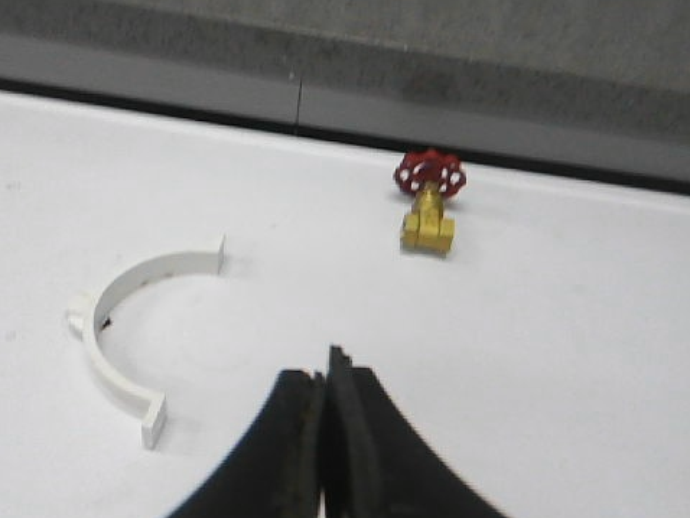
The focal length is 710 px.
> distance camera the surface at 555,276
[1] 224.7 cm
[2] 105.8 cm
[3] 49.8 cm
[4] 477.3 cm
[3] 49.8 cm
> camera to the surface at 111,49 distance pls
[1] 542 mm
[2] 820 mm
[1] 542 mm
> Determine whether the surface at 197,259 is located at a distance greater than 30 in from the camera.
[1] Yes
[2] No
[2] No
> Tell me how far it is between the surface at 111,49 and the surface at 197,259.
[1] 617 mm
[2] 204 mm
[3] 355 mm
[2] 204 mm
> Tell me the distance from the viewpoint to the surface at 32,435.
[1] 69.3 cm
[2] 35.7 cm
[2] 35.7 cm
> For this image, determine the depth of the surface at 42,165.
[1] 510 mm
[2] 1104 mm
[1] 510 mm
